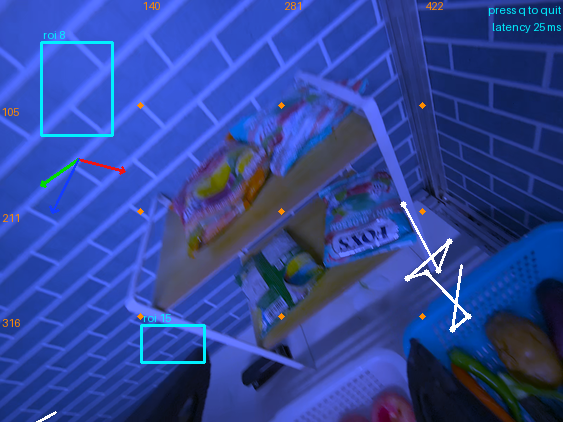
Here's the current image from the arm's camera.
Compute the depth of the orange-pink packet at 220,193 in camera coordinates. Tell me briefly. Estimated at 273 millimeters.
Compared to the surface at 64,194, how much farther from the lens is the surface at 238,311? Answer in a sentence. Depth difference is 244 millimeters.
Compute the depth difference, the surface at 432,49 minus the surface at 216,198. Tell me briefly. 78 millimeters more distance.
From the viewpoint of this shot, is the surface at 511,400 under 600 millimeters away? Yes
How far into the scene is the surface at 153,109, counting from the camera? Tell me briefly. Somewhere near 352 millimeters.
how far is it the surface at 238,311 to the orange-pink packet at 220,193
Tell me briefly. Just about 441 millimeters.
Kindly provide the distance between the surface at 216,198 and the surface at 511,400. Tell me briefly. Straight line: 437 millimeters.
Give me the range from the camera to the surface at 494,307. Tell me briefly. 314 millimeters or so.
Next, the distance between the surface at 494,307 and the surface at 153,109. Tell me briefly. Roughly 554 millimeters in a straight line.
